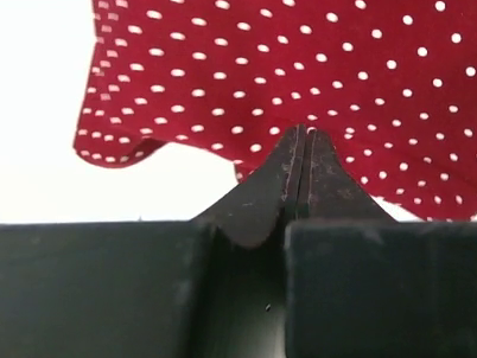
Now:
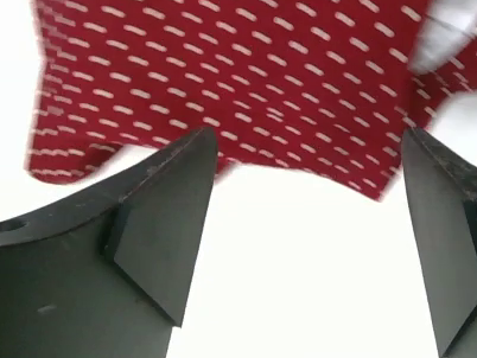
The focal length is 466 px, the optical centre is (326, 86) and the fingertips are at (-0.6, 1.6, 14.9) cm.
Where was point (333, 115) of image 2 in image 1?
[418, 144]
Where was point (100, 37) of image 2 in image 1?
[158, 25]
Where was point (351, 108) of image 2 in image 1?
[443, 140]
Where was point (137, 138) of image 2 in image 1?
[190, 137]
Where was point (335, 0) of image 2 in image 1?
[444, 12]
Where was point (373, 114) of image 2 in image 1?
[468, 150]
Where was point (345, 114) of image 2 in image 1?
[434, 146]
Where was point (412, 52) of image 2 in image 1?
out of view
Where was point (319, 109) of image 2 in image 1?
[403, 136]
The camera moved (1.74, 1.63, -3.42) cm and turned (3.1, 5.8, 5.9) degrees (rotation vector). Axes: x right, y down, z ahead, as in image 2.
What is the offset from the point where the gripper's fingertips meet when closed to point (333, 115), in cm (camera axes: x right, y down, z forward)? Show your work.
Same point in image 1: (418, 144)
Lens distortion: small
Corrected for the turn = (418, 144) rotated by (-3.1, -5.8, -5.9) degrees = (377, 161)
Shift in y = 161 − 115 = 46 px
Pixels from centre = 161 − 86 = 75 px
Depth = (focal length × move down − pixels from centre × move ahead) ÷ shift = (466 × 1.63 − 75 × (-3.42)) ÷ 46 = (759.58 − (-256.5)) ÷ 46 = 1016.08 ÷ 46 = 22.1 cm
Right of the camera = (x − centre x) × depth ÷ focal length = (333 − 326) × 22.1 ÷ 466 = 0.3 cm
Down from the camera = (y − centre y) × depth ÷ focal length = (115 − 86) × 22.1 ÷ 466 = 1.4 cm
From the fingertips = (right, down, depth) − fingertips = (0.3, 1.4, 22.1) − (-0.6, 1.6, 14.9) = (0.9, -0.2, 7.2) cm
Between the fingers? no
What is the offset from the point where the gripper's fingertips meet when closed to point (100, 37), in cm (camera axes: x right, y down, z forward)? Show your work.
Same point in image 1: (158, 25)
Lens distortion: small
Corrected for the turn = (158, 25) rotated by (-3.1, -5.8, -5.9) degrees = (99, 69)
Shift in y = 69 − 37 = 32 px
Pixels from centre = 69 − 86 = -17 px
Depth = (focal length × move down − pixels from centre × move ahead) ÷ shift = (466 × 1.63 − (-17) × (-3.42)) ÷ 32 = (759.58 − 58.14) ÷ 32 = 701.44 ÷ 32 = 21.9 cm
Right of the camera = (x − centre x) × depth ÷ focal length = (100 − 326) × 21.9 ÷ 466 = -10.6 cm
Down from the camera = (y − centre y) × depth ÷ focal length = (37 − 86) × 21.9 ÷ 466 = -2.3 cm
From the fingertips = (right, down, depth) − fingertips = (-10.6, -2.3, 21.9) − (-0.6, 1.6, 14.9) = (-10.0, -3.9, 7.0) cm
Between the fingers? no
